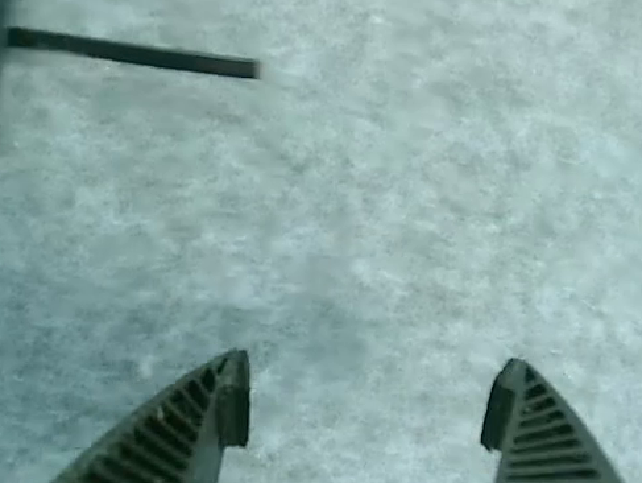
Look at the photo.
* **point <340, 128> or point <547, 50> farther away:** point <547, 50>
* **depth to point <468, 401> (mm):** 157
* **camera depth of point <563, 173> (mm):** 185
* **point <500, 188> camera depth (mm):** 178
